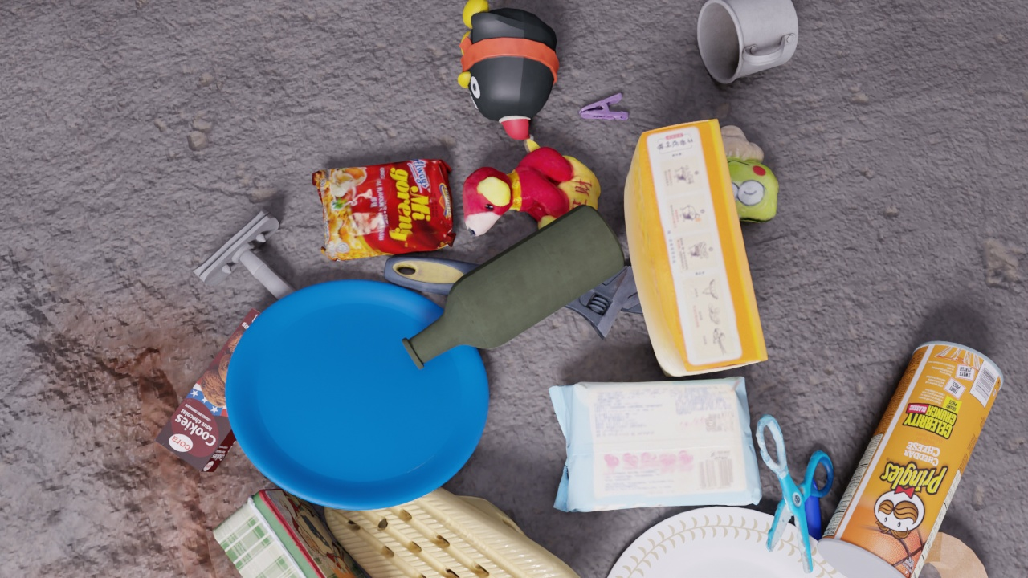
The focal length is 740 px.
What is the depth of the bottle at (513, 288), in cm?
65.8
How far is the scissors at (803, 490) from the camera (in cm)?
64.4
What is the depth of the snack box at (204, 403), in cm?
67.0
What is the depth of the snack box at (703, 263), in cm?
63.5
